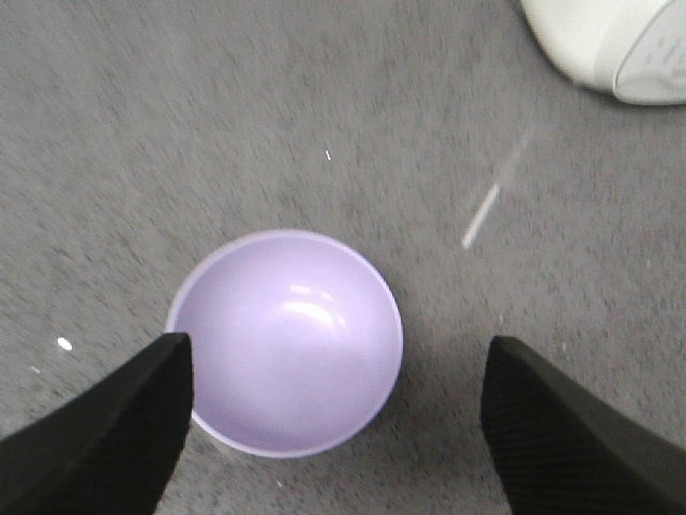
What's the z-distance of the spot at (390, 358) from the camera? Measure in cm. 31.1 centimetres.
Camera-to-spot at (60, 196) range? Measure in cm. 40.4 centimetres.
Does the camera see the spot at (568, 116) from a shorter distance than the spot at (223, 391)? (yes/no) No.
hey which is further back, the spot at (375, 326) or the spot at (61, 132) The spot at (61, 132).
At what distance from the camera does the spot at (88, 141) appear? Measure in cm. 43.0 centimetres.
